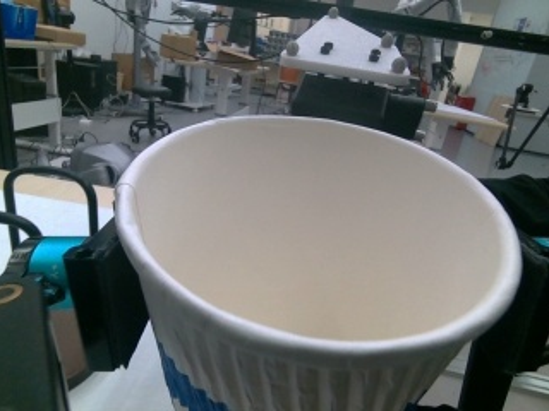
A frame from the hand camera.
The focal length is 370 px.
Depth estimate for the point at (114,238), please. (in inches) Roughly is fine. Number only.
3
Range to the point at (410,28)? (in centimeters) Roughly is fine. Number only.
93
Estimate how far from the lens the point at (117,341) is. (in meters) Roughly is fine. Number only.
0.07
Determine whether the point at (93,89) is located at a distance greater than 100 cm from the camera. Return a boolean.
true
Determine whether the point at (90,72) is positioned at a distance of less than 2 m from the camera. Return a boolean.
false
